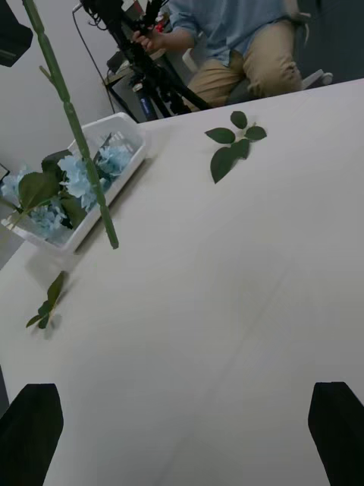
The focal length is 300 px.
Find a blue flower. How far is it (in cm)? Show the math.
Position in the image: (113, 162)
Edge pixels: (100, 148), (125, 167)
Size in pixels = √((125 - 100)² + (167 - 148)²) = 31 px
True size ≈ 7.1 cm
Distance from the camera = focal length × true size / size in pixels = 300 × 7.1 / 31 = 68.7 cm
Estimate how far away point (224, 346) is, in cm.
32.4
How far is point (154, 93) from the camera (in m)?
1.17
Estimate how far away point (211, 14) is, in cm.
139.8
